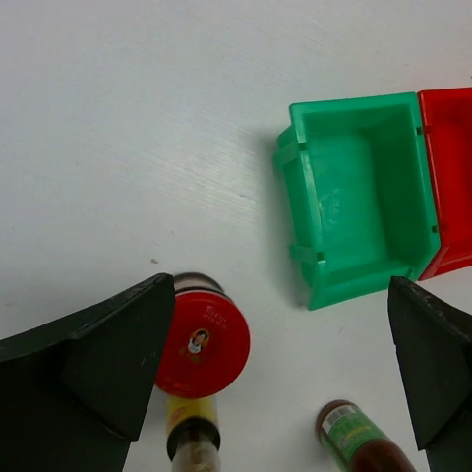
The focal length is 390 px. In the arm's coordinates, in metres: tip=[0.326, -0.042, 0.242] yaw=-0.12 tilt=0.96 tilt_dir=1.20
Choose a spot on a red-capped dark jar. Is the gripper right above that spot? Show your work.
Red-capped dark jar: pixel (358, 446)
Spot straight below the gripper: (209, 264)
Gap right in the picture ~ 0.118 m
Gap up in the picture ~ -0.155 m
Picture right, in the arm's axes = (cos(yaw), sin(yaw)) = (cos(-0.12), sin(-0.12)) = (0.993, -0.120)
Picture up, in the arm's axes = (-sin(yaw), cos(yaw)) = (0.120, 0.993)
Move = gap right * picture right + gap up * picture up = 0.118 * (0.993, -0.120) + (-0.155) * (0.120, 0.993) = (0.099, -0.168) m
New position = tip + move = (0.326, -0.042) + (0.099, -0.168) = (0.425, -0.210) m
Length of the move = sqrt(0.099**2 + (-0.168)**2) = 0.195 m
Lined up (within 0.02 m)? 0.195 >= 0.02, so no
